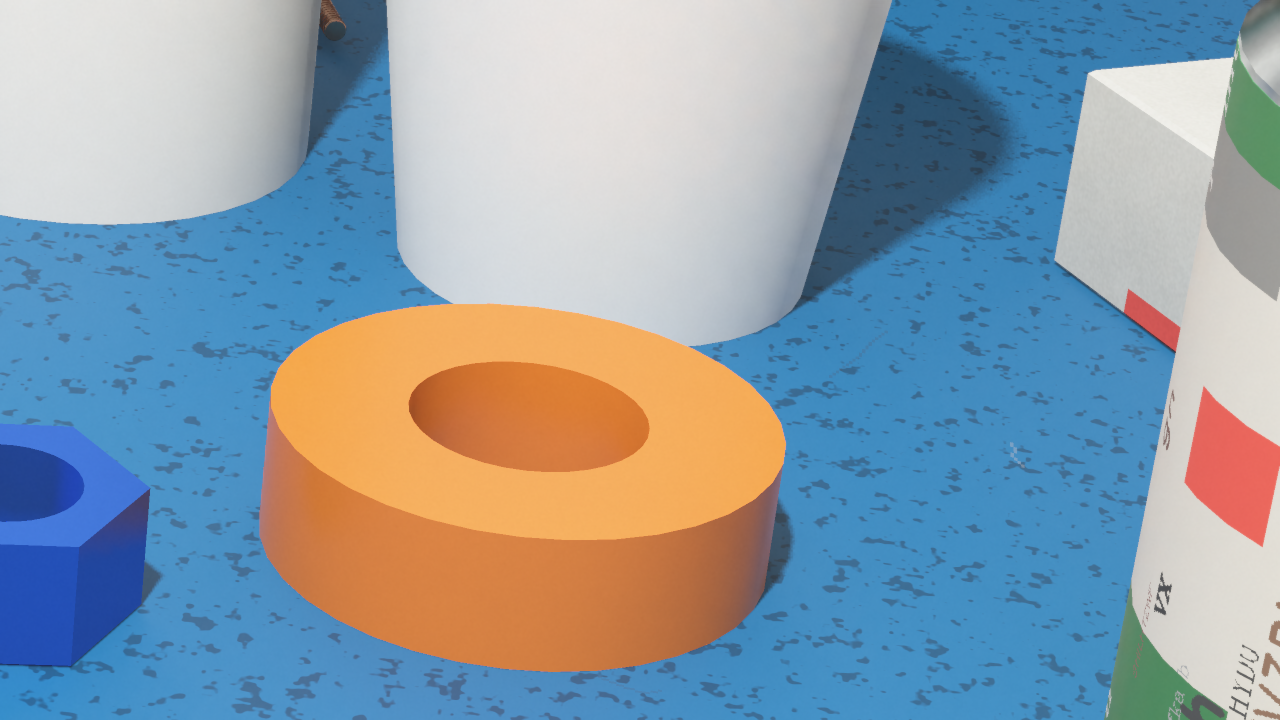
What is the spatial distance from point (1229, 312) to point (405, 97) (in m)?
0.22

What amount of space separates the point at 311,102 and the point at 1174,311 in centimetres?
14.2

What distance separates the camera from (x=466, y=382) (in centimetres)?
55.7

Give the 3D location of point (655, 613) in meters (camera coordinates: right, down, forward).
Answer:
(0.002, 0.032, 0.524)

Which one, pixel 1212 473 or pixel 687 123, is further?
pixel 687 123

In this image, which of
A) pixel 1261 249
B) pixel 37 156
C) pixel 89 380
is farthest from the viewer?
pixel 37 156

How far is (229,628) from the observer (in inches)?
20.58

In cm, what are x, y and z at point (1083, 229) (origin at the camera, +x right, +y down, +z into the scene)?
(7.0, -2.1, 65.0)

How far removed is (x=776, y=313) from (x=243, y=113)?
8.8 cm

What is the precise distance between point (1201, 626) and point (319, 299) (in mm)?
219

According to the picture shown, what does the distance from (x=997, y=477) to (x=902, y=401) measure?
0.082 ft

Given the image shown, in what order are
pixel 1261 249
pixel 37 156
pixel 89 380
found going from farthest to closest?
pixel 37 156 → pixel 89 380 → pixel 1261 249

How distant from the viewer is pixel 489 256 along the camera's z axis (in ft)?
2.00

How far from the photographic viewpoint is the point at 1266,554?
16.34 inches

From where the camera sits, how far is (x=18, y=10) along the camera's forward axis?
613 mm

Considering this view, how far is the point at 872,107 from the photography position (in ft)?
2.33

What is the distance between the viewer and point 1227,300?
1.365 feet

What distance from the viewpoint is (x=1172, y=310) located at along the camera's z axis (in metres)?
0.63

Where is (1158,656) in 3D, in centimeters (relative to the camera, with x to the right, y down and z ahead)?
(5.4, 3.1, 43.3)

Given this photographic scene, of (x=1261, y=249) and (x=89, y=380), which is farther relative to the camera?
(x=89, y=380)

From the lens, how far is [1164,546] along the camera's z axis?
431mm

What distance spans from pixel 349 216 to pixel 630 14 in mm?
80
